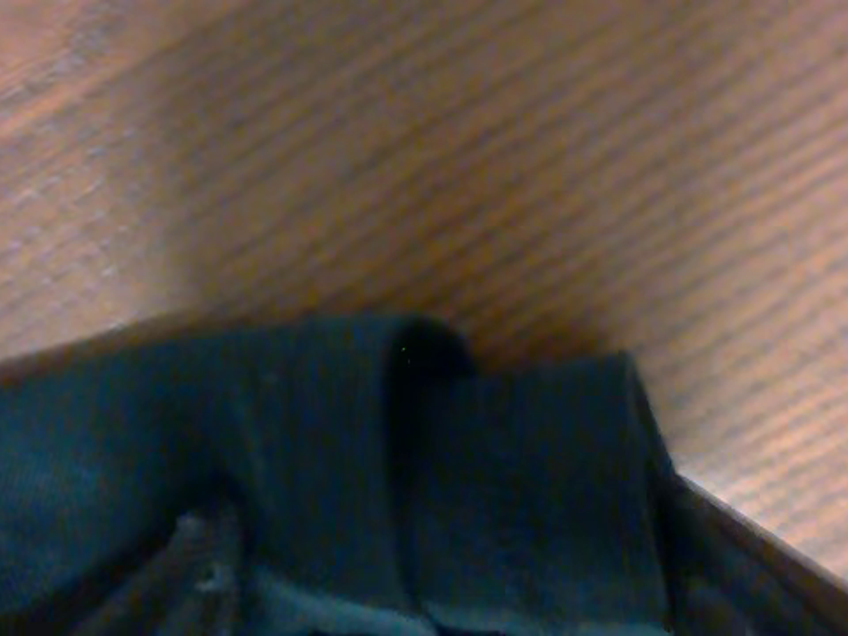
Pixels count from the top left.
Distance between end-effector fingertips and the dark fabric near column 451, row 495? 0.6in
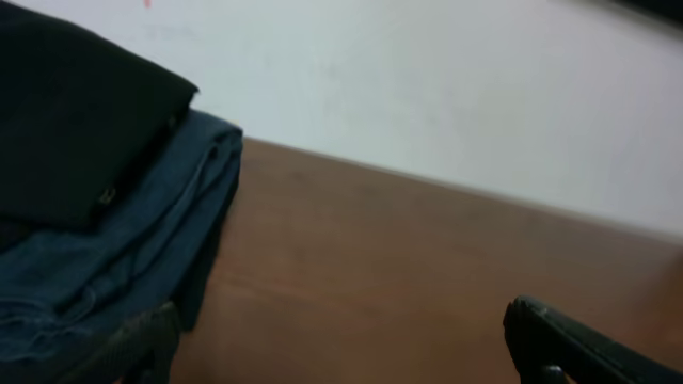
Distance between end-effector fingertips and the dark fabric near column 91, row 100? 9.9in
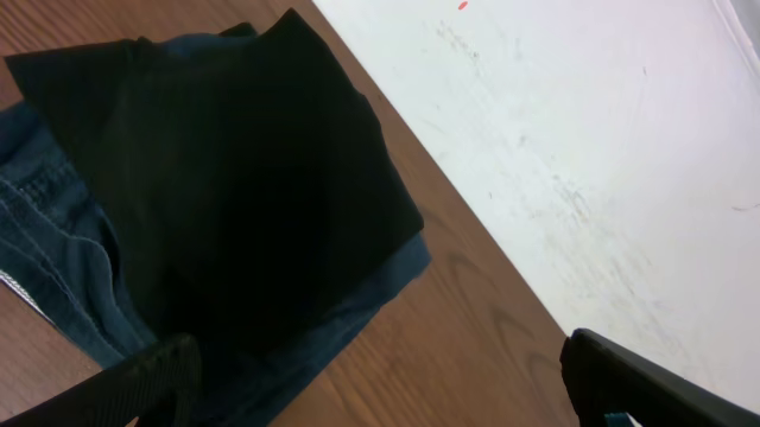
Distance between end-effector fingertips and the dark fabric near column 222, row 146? 7.9in
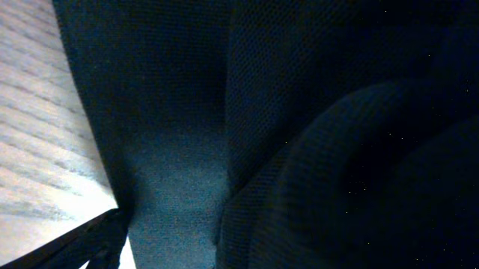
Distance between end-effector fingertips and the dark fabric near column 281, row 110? 1.8in
